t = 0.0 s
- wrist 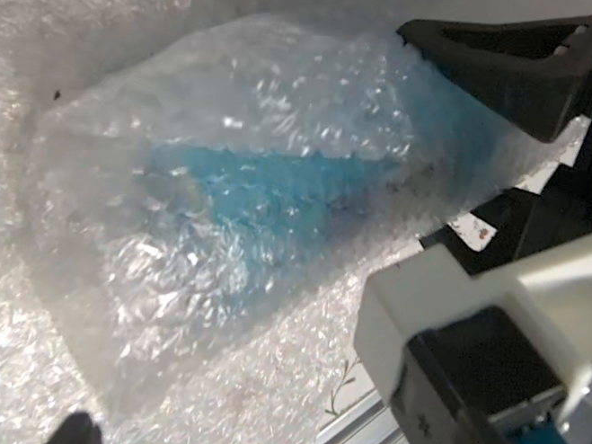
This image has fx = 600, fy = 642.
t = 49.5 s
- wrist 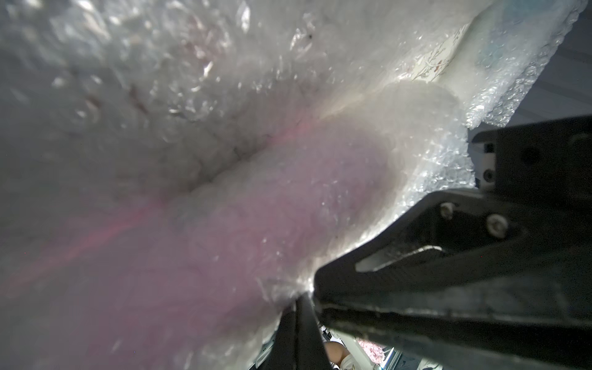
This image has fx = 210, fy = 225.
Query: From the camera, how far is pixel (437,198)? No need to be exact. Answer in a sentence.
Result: The distance between the lens and pixel (437,198) is 9 centimeters.
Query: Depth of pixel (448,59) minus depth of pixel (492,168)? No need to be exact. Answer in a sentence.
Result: In this image, pixel (448,59) is behind pixel (492,168) by roughly 15 centimeters.
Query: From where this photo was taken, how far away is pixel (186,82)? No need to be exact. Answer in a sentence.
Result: Pixel (186,82) sits 7 centimeters from the camera.
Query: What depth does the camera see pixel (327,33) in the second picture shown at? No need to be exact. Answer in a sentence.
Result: Pixel (327,33) in the second picture shown sits 10 centimeters from the camera.
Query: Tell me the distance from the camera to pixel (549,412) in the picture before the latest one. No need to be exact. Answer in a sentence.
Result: The camera depth at pixel (549,412) in the picture before the latest one is 14 centimeters.
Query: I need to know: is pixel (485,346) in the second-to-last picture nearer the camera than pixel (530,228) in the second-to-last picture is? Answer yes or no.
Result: yes
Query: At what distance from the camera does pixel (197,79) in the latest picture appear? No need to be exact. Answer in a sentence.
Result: Measured from the camera, pixel (197,79) in the latest picture is 7 centimeters away.
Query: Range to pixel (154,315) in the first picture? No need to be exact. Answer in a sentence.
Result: The image puts pixel (154,315) in the first picture at a depth of 18 centimeters.
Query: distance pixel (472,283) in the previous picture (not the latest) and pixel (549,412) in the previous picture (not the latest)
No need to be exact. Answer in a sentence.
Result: The estimated distance from pixel (549,412) in the previous picture (not the latest) to pixel (472,283) in the previous picture (not the latest) is 3 centimeters.
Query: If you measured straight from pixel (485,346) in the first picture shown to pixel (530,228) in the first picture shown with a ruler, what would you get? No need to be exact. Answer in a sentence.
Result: The vector from pixel (485,346) in the first picture shown to pixel (530,228) in the first picture shown has a length of 6 centimeters.
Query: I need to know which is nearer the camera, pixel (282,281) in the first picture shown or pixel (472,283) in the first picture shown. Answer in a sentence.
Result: Comparing how far pixel (282,281) in the first picture shown and pixel (472,283) in the first picture shown are from the camera, the nearer is pixel (472,283) in the first picture shown.
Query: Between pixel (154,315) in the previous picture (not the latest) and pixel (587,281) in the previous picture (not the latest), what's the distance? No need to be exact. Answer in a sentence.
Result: From pixel (154,315) in the previous picture (not the latest) to pixel (587,281) in the previous picture (not the latest) it is 12 centimeters.
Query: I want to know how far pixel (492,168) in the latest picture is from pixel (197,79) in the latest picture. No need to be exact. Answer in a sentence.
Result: Going straight from pixel (492,168) in the latest picture to pixel (197,79) in the latest picture covers 12 centimeters.
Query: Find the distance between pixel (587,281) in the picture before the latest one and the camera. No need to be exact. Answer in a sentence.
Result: The estimated depth of pixel (587,281) in the picture before the latest one from the camera is 17 centimeters.
